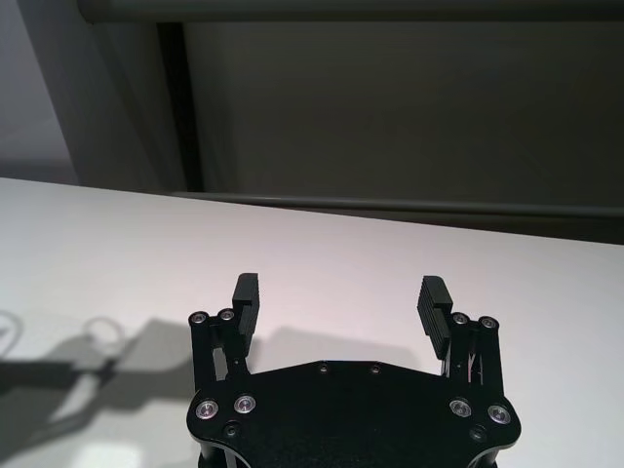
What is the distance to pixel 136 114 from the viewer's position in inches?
30.73

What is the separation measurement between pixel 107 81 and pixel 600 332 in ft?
2.588

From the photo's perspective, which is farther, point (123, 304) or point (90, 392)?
point (123, 304)

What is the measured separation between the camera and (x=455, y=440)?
0.324 feet

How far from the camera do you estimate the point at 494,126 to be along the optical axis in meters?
0.838

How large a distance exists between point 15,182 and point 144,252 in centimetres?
32.6

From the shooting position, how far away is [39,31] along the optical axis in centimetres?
52.9

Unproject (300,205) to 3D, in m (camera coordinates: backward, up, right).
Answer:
(-0.813, 0.070, -0.029)

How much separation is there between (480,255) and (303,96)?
0.599 meters

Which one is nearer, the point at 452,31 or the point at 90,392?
the point at 90,392

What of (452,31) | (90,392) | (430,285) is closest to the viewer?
(430,285)

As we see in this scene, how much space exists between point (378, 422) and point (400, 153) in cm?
84.9

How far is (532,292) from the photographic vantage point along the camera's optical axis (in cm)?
34.0

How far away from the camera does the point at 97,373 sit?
26.7 centimetres

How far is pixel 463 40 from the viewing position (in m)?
0.758

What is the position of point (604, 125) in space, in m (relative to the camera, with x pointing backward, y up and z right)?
(-0.814, 0.242, 0.620)

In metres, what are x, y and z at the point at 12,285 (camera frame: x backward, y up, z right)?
(-0.354, -0.044, -0.281)

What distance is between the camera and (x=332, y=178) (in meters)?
0.946

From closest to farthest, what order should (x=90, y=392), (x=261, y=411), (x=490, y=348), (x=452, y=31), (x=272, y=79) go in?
(x=261, y=411)
(x=490, y=348)
(x=90, y=392)
(x=452, y=31)
(x=272, y=79)

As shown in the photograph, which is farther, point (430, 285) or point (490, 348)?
point (430, 285)

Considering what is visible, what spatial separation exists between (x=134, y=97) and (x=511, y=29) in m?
0.756

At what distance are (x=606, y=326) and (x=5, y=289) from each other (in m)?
0.519

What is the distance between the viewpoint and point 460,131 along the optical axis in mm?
851
